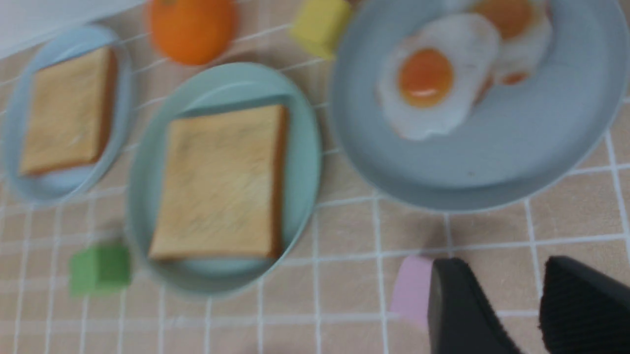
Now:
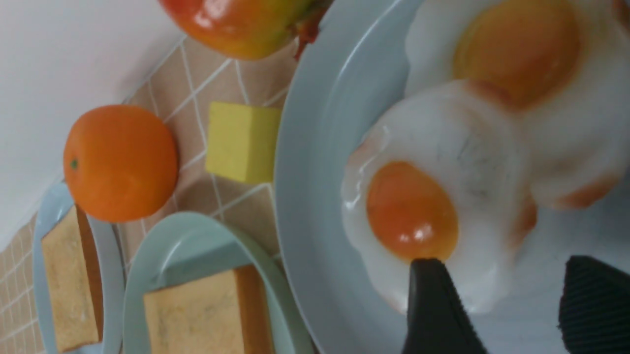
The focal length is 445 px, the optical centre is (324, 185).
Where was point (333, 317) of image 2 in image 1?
[349, 140]
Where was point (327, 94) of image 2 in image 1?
[384, 13]
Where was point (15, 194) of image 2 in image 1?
[12, 28]
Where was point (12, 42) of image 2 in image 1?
out of view
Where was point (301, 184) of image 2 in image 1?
[348, 62]
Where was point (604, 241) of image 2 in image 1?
[515, 110]
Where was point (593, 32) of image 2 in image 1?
[540, 13]
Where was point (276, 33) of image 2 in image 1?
out of view
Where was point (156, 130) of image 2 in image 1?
[226, 6]
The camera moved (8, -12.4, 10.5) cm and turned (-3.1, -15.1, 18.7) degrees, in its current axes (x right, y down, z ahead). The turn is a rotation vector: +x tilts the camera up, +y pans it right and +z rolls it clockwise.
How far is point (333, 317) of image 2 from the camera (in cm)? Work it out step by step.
Same point in image 1: (349, 140)
Lens distortion: small
With the camera's turn undone = (349, 140) rotated by (3.1, 15.1, -18.7) degrees = (449, 87)
Shift in y = 87 - 317 = -230 px
Pixels from centre = 87 - 185 = -98 px
Depth = (focal length × move down - pixels from centre × move ahead) / shift = (445 × (-12.4) - (-98) × 10.5) / (-230) = (-5518 - (-1029)) / (-230) = -4489 / (-230) = 19.5 cm
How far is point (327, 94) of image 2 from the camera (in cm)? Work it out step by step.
Same point in image 1: (384, 13)
Lens distortion: small
With the camera's turn undone = (384, 13) rotated by (3.1, 15.1, -18.7) degrees = (442, -57)
Shift in y = -57 - 94 = -151 px
Pixels from centre = -57 - 185 = -242 px
Depth = (focal length × move down - pixels from centre × move ahead) / shift = (445 × (-12.4) - (-242) × 10.5) / (-151) = (-5518 - (-2541)) / (-151) = -2977 / (-151) = 19.7 cm
